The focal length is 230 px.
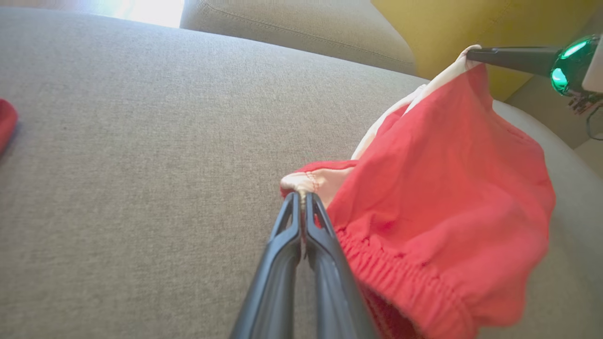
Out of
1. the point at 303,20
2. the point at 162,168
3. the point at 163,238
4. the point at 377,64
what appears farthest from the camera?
the point at 377,64

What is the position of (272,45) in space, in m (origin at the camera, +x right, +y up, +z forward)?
(-0.038, 0.175, 0.298)

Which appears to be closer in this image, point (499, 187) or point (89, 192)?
point (89, 192)

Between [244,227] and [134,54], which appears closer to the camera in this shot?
[244,227]

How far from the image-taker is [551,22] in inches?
19.48

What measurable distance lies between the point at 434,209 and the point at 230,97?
0.180 metres

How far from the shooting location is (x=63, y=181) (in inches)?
4.52

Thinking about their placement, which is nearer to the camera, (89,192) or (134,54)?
(89,192)

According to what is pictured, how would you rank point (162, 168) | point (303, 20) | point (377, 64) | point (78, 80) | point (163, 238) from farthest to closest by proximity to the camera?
point (377, 64) > point (303, 20) > point (78, 80) > point (162, 168) > point (163, 238)

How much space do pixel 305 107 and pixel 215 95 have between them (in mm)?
79

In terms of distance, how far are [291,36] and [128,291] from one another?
0.495m

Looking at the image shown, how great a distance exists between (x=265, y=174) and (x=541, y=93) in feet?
2.890

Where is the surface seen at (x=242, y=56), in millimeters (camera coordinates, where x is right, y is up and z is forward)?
(-63, 131, 244)

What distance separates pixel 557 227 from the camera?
0.240 m

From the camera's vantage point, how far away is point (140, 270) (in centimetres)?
10.4

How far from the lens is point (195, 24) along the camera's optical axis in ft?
1.383

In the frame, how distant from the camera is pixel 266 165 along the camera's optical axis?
15.9 centimetres

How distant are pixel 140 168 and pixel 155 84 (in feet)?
0.276

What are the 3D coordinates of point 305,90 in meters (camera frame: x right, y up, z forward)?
(0.004, 0.090, 0.234)

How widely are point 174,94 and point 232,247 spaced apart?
13.0cm

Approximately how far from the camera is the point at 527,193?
19.7cm

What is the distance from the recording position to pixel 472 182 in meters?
0.189

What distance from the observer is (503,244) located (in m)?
0.144
